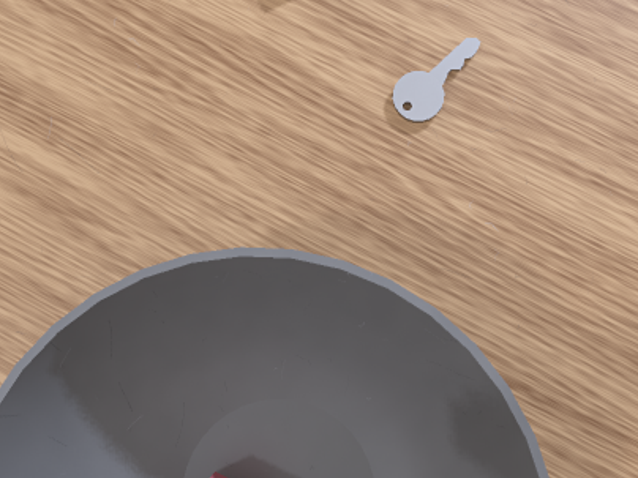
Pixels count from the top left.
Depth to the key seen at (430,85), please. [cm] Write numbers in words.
Twenty-seven centimetres.
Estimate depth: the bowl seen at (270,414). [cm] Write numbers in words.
Twenty-six centimetres.
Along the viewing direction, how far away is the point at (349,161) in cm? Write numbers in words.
Twenty-eight centimetres.
